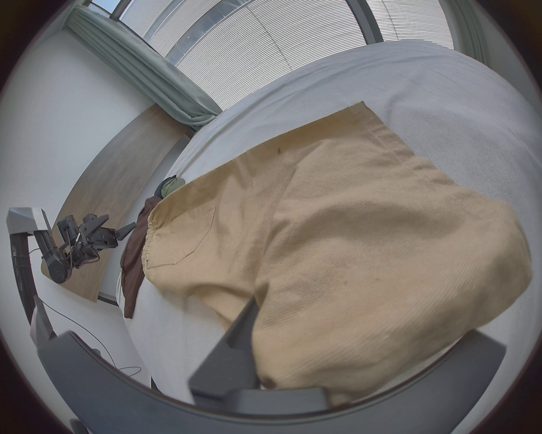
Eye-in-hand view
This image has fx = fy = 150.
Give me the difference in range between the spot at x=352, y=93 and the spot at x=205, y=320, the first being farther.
5.8 cm.

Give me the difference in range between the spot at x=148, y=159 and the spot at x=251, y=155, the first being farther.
58.6 cm.

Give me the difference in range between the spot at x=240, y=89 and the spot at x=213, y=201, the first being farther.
68.0 cm.

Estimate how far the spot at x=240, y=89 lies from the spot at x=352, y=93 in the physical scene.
113.0 cm.

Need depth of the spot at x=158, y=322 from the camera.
19.1 cm.

